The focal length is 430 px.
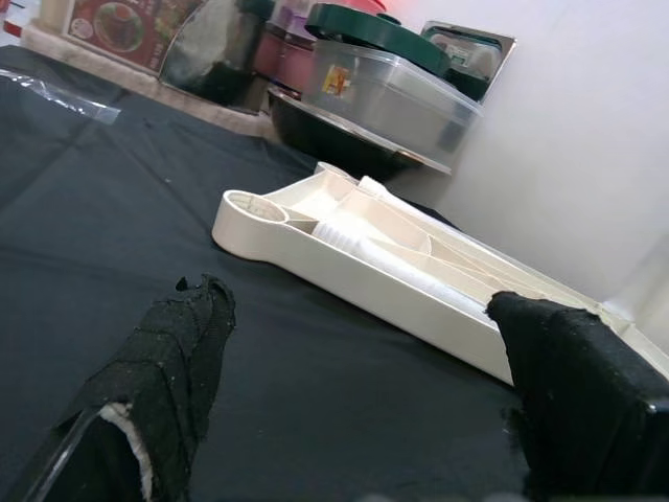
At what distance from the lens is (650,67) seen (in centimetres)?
66.4

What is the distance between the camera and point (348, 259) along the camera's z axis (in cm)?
33.3

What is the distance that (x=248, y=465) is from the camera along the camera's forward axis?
0.533 ft

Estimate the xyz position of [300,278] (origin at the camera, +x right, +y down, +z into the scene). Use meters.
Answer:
(-0.029, 0.024, 0.339)

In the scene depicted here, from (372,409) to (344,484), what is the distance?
5.6 centimetres

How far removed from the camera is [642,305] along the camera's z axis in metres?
0.609

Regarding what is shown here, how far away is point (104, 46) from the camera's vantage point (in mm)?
859

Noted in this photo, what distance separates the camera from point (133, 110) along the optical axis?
0.558 m

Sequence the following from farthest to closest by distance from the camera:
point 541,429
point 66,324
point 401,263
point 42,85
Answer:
point 42,85, point 401,263, point 66,324, point 541,429

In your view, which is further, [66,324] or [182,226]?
[182,226]

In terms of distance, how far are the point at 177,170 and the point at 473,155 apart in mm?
655

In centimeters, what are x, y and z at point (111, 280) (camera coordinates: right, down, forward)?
(-12.1, 1.7, 22.5)

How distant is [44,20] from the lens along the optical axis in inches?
32.35

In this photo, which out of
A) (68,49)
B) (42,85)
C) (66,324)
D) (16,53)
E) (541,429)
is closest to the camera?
(541,429)

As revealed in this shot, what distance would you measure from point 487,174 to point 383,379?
0.697 meters

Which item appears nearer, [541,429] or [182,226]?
[541,429]

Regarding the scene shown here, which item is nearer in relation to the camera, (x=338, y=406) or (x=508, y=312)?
(x=508, y=312)

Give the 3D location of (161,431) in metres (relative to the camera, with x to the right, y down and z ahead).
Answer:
(-0.027, 0.028, 0.064)

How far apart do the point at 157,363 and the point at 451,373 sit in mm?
278

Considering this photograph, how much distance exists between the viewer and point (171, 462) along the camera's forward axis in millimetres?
68

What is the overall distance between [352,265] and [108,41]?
835 mm

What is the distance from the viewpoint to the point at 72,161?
1.110ft

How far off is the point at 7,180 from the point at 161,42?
753mm
